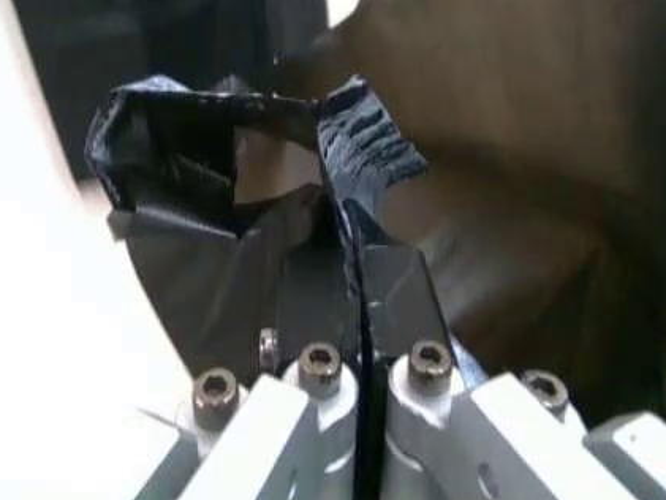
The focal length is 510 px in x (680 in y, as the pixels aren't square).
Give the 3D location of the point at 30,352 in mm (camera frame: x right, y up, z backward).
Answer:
(-328, -83, -534)

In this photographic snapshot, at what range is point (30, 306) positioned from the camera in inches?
20.21

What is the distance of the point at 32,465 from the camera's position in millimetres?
593

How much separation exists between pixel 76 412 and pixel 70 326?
10.0 centimetres

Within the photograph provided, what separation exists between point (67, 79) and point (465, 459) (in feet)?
1.469

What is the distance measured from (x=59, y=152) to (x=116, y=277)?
132mm

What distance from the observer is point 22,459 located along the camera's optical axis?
580 millimetres

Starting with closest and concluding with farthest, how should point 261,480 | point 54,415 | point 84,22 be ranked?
1. point 261,480
2. point 84,22
3. point 54,415

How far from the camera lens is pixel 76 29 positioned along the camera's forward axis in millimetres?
408

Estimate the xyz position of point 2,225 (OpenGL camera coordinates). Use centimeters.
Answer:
(-31.6, 1.7, -46.4)

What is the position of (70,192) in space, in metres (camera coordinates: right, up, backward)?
(-0.263, 0.043, -0.493)

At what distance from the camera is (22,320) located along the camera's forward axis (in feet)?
1.684

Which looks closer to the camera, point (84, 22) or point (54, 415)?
point (84, 22)

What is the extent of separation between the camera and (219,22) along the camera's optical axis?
47.0 cm

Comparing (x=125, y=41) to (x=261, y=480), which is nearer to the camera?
(x=261, y=480)

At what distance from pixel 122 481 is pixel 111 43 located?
16.67 inches

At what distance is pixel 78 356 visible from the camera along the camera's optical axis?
574mm

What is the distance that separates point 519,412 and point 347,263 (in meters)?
0.052

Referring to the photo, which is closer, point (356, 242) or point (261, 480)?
point (261, 480)

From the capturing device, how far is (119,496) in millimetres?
66

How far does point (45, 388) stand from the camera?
0.561m

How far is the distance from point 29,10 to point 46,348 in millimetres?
280

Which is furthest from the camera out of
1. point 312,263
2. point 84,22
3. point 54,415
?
point 54,415
